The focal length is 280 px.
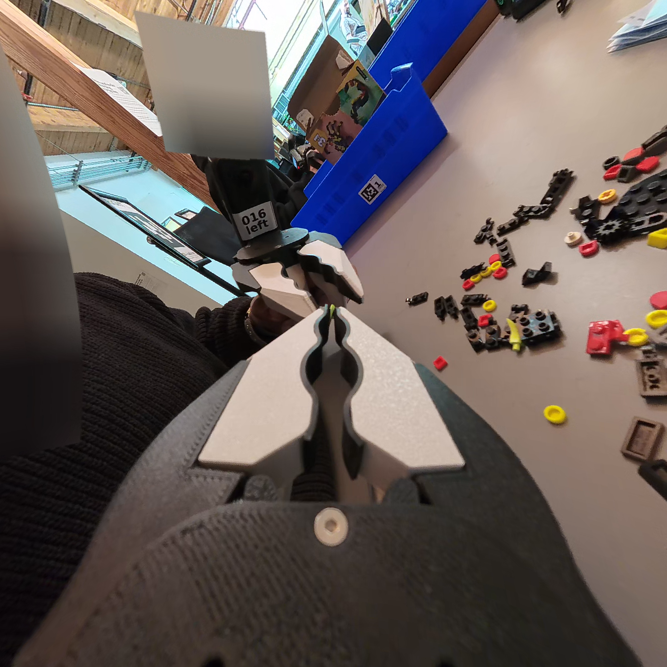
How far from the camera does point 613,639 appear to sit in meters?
0.042

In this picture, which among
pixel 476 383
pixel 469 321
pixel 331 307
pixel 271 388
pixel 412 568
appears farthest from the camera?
pixel 469 321

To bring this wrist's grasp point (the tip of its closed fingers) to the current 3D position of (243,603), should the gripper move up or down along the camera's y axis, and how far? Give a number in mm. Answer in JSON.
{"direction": "down", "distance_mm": 54}

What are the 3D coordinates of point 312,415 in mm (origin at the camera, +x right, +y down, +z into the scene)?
(-6, 22, 76)

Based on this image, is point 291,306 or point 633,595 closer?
point 633,595

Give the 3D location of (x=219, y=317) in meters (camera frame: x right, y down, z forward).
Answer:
(-0.159, -0.022, 0.389)

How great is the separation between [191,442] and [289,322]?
233mm

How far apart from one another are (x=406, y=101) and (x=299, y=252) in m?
0.326

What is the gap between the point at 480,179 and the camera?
29.1 cm

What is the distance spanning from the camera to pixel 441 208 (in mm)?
324

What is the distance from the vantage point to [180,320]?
0.396 m

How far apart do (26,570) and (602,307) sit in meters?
0.300

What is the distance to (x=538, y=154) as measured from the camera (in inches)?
9.48

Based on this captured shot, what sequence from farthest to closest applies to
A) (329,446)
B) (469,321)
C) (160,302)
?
(160,302) → (329,446) → (469,321)

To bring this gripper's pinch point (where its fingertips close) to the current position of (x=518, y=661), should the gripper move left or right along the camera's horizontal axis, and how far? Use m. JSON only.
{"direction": "right", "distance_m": 0.024}

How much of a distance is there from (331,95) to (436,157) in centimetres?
25.7

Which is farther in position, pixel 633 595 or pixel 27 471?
pixel 27 471

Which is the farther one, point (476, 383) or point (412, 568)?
point (476, 383)

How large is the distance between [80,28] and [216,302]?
10.737 ft

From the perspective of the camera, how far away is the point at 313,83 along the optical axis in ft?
1.675

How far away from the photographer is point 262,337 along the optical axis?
1.123ft

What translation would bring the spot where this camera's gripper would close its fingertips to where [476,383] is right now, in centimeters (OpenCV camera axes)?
(8.9, 4.6, 2.2)

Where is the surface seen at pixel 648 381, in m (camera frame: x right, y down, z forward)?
(0.128, 0.019, 0.113)

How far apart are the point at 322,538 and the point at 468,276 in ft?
0.734

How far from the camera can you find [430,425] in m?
0.073

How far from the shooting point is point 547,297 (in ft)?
0.550

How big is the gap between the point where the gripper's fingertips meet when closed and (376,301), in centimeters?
18.7
